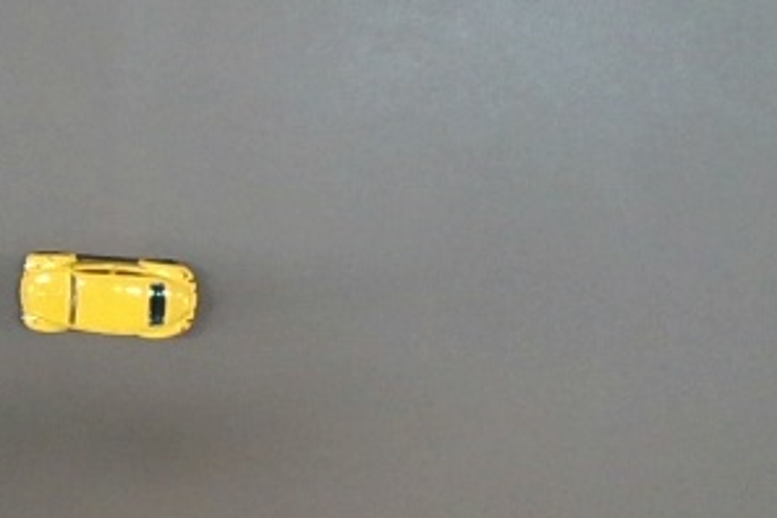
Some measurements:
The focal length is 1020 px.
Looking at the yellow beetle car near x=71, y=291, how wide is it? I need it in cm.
around 4.5 cm
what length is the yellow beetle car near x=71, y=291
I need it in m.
around 0.104 m
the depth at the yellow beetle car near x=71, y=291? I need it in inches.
around 23.1 in
